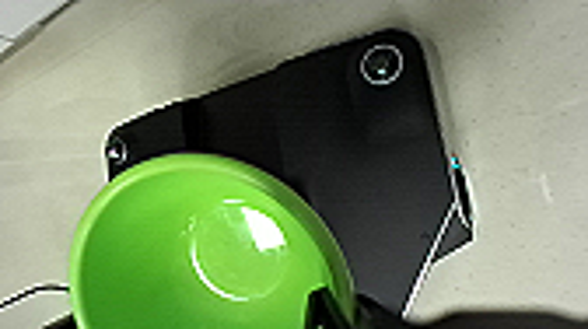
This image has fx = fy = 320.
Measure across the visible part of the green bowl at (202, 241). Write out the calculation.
Actual size ≈ 12.0 cm
Opposite edges: (75, 241), (330, 241)
Size in pixels = 330 - 75 = 255 px
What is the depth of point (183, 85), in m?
0.919
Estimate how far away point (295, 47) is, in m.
0.770
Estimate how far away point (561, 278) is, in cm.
59.9
